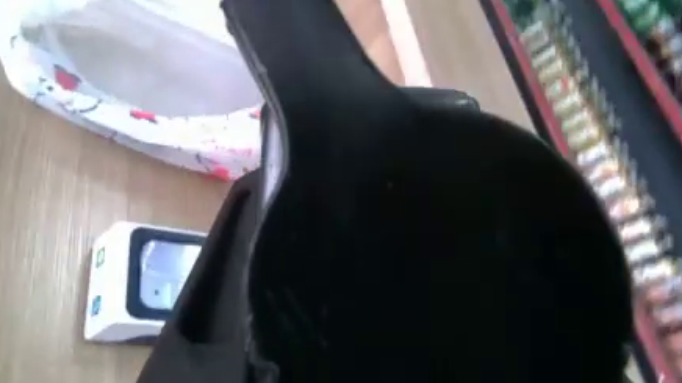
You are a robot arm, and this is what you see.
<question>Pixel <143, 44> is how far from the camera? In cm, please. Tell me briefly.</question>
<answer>Looking through the camera, pixel <143, 44> is about 58.6cm away.</answer>
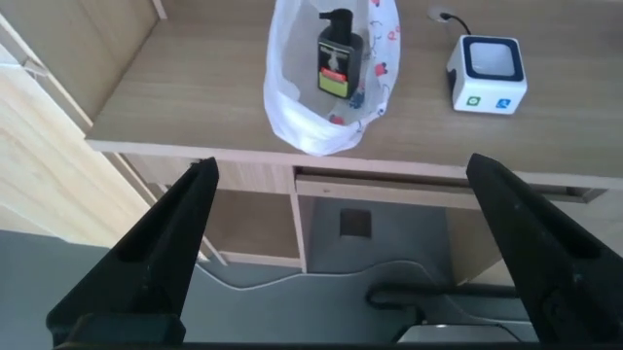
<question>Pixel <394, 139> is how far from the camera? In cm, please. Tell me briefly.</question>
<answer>Looking through the camera, pixel <394, 139> is about 48.9cm away.</answer>
